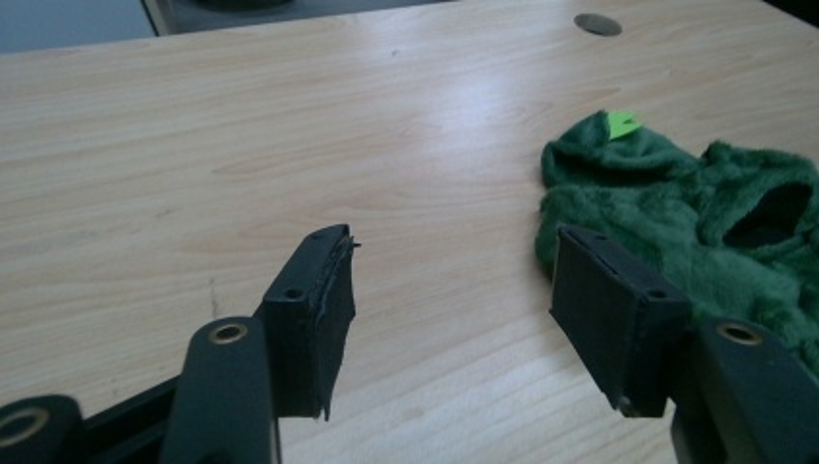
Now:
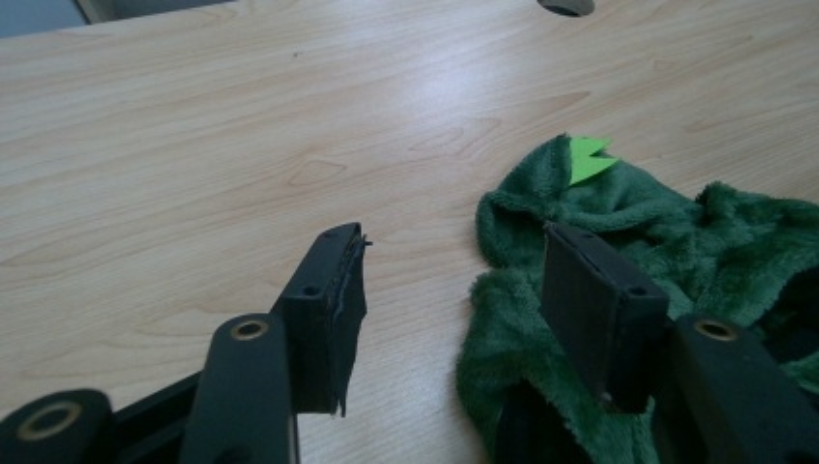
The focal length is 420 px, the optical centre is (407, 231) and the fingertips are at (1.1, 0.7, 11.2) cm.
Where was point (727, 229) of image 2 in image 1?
[724, 166]
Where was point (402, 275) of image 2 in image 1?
[486, 195]
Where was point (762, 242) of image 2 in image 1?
[748, 176]
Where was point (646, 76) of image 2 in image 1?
[664, 80]
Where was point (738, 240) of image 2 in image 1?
[732, 175]
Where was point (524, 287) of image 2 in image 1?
[580, 195]
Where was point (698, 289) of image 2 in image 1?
[702, 206]
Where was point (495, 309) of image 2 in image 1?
[560, 208]
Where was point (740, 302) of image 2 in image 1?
[731, 207]
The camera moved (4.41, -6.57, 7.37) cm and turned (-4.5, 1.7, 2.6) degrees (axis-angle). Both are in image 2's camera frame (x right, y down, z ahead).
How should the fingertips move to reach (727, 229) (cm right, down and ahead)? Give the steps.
In image 1: (724, 166)
Lens distortion: small
With the camera's turn undone = (724, 166) rotated by (4.5, -1.7, -2.6) degrees = (706, 119)
Parallax in y = 119 - 229 = -110 px
Pixels from centre = 119 - 231 = -112 px
Depth = (focal length · move down - pixels from centre · move ahead) / parallax = (420 · (-6.57) - (-112) · 7.37) / (-110) = (-2759.4 - (-825.44)) / (-110) = -1933.96 / (-110) = 17.6 cm
Right of the camera ≈ 13.6 cm
Down from the camera ≈ -0.1 cm
Offset = (right, down, depth) - fingertips = (13.6, -0.1, 17.6) - (1.1, 0.7, 11.2) = (12.5, -0.8, 6.4) cm
Between the fingers? no
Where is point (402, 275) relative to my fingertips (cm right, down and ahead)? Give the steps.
In image 1: (486, 195)
Lens distortion: small
With the camera's turn undone = (486, 195) rotated by (4.5, -1.7, -2.6) degrees = (471, 158)
Parallax in y = 158 - 275 = -117 px
Pixels from centre = 158 - 231 = -73 px
Depth = (focal length · move down - pixels from centre · move ahead) / parallax = (420 · (-6.57) - (-73) · 7.37) / (-117) = (-2759.4 - (-538.01)) / (-117) = -2221.39 / (-117) = 19.0 cm
Right of the camera = (x - centre x) · depth / focal length = (402 - 407) · 19.0 / 420 = -0.2 cm
Down from the camera = (y - centre y) · depth / focal length = (275 - 231) · 19.0 / 420 = 2.0 cm
Offset = (right, down, depth) - fingertips = (-0.2, 2.0, 19.0) - (1.1, 0.7, 11.2) = (-1.3, 1.3, 7.8) cm
Between the fingers? no
